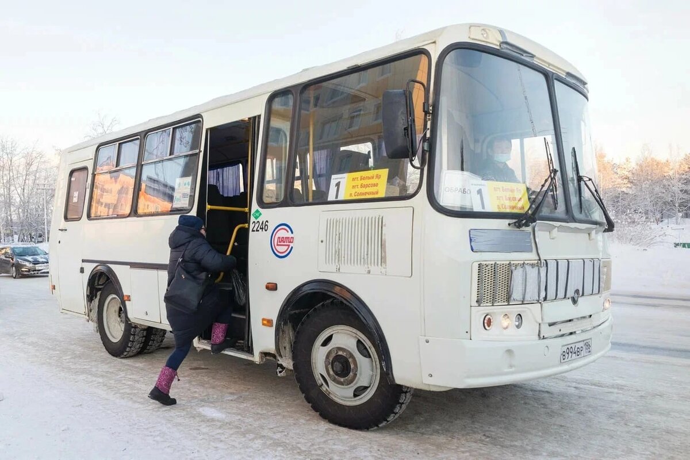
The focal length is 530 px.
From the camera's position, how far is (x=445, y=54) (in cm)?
375

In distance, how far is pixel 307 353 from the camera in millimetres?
4465

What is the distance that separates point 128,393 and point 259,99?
324cm

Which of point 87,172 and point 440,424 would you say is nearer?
point 440,424

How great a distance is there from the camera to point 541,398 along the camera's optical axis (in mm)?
5020

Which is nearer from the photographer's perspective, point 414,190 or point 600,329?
point 414,190

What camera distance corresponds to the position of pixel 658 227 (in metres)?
36.8

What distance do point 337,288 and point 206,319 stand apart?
1.76 m

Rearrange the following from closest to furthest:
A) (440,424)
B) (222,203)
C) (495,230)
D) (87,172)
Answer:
(495,230), (440,424), (222,203), (87,172)

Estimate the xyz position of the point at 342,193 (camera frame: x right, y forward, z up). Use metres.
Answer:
(-0.02, 4.32, 0.30)

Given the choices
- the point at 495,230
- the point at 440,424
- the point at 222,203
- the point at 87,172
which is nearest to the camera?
the point at 495,230

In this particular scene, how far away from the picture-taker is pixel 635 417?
446 cm

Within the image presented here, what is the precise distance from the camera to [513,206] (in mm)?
3871

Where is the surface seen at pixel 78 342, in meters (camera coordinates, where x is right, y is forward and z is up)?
(-4.05, 8.05, -1.71)

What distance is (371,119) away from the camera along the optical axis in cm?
419

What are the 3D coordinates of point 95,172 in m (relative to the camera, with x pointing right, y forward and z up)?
(-3.67, 7.80, 0.85)

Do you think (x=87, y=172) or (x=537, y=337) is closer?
(x=537, y=337)

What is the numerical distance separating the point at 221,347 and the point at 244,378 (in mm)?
699

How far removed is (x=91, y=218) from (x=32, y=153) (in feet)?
234

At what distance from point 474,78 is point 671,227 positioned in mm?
51638

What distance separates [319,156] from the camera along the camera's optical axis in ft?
15.0

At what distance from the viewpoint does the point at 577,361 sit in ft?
13.3

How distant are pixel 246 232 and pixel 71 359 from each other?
9.36ft
